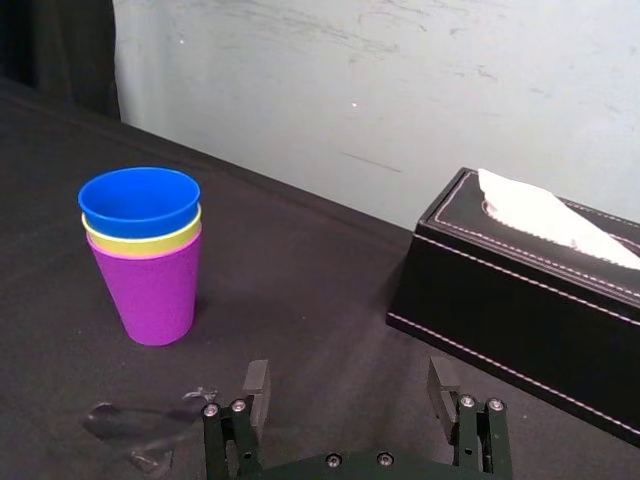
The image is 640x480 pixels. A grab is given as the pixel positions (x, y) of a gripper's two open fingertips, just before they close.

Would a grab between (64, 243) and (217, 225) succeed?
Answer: Yes

